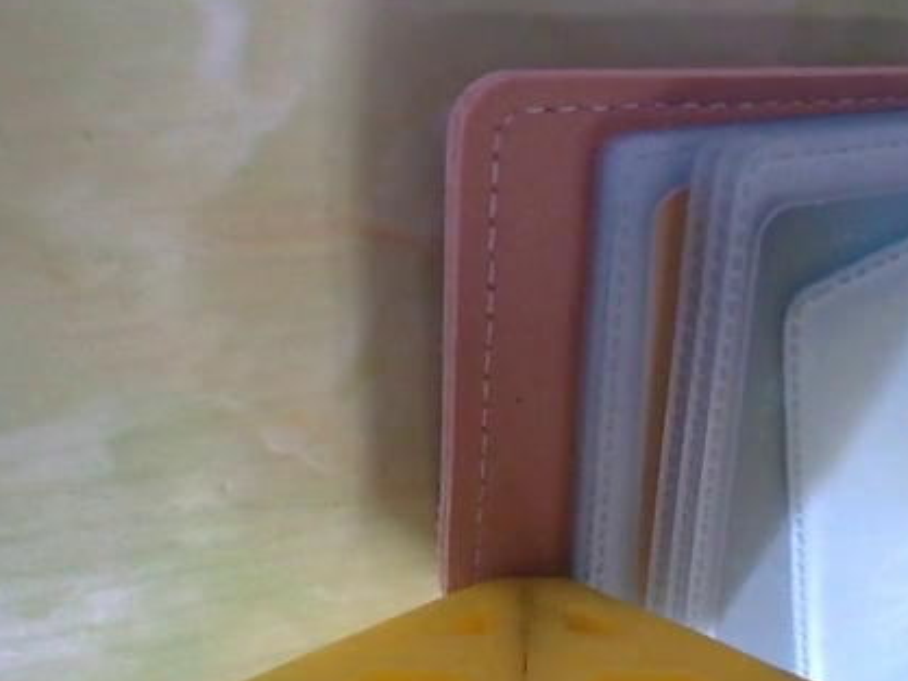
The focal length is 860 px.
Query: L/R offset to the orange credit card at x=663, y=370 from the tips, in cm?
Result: 1.3 cm to the right.
